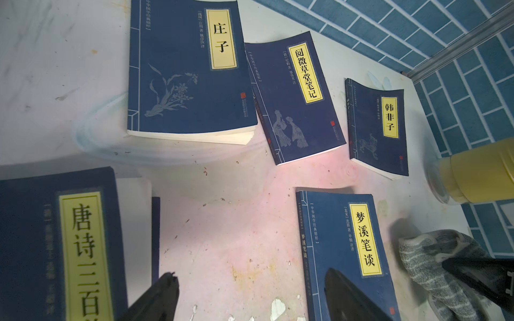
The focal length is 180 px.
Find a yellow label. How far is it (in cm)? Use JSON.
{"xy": [298, 51], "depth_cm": 28.7}
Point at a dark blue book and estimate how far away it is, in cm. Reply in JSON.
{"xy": [377, 138], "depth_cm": 35.8}
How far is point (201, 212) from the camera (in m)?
0.19
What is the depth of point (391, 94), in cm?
38.5
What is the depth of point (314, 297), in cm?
21.0
